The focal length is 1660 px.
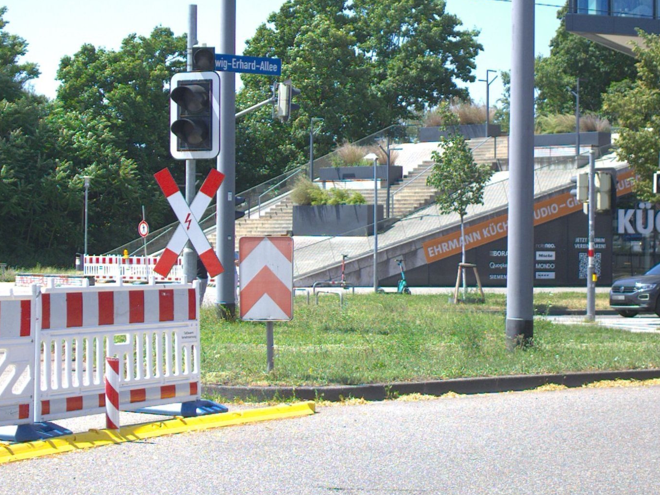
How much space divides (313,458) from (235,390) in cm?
248

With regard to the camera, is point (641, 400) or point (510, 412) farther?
point (641, 400)

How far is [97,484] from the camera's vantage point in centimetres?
988

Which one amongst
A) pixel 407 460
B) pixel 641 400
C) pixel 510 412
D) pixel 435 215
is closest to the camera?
pixel 407 460

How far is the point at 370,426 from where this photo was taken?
520 inches

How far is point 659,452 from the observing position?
486 inches

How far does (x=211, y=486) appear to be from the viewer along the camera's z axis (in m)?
10.0

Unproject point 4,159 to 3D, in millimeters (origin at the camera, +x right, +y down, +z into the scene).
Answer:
(-8372, -2251, 42409)

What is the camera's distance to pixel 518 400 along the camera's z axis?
51.1 ft

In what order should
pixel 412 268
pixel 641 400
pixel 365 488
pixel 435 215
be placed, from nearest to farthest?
pixel 365 488 < pixel 641 400 < pixel 412 268 < pixel 435 215

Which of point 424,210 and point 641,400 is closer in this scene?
point 641,400

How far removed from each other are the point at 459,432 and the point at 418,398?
6.95 ft

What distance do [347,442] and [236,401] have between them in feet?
5.59

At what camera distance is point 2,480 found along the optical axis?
9.90 metres

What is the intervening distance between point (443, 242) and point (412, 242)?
61.8 inches

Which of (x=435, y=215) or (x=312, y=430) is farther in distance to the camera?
(x=435, y=215)

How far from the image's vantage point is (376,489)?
1007 centimetres

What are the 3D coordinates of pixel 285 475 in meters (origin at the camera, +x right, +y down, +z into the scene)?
(-0.29, 1.46, 10.68)

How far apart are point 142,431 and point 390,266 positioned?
49.3 m

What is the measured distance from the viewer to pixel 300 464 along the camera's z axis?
11009mm

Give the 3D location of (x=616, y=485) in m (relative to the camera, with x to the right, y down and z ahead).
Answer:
(1.82, 1.50, 10.63)

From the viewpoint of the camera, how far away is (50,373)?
1746 cm

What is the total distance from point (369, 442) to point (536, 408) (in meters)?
3.04
